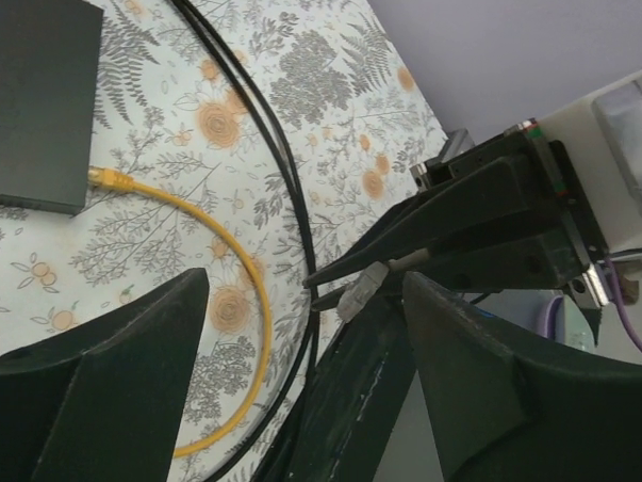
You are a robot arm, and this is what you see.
- Is the yellow plug near (107, 178) inside 400 mm of the manipulator's finger tips?
- Yes.
- What distance is the dark grey box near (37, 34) from the robot's fingertips in mm? No need to be exact.
- 271 mm.
